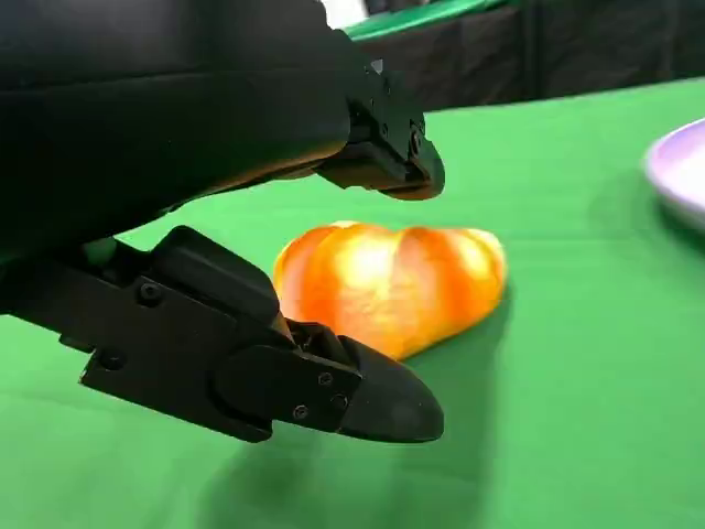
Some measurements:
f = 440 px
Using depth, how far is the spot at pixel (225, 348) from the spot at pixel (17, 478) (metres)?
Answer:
0.16 meters.
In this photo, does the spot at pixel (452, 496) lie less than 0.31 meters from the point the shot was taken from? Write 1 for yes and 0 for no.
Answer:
1
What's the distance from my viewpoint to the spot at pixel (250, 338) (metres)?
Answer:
0.09 meters.
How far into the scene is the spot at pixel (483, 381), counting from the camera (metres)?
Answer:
0.17 meters.
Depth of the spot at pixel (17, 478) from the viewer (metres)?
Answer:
0.17 meters.
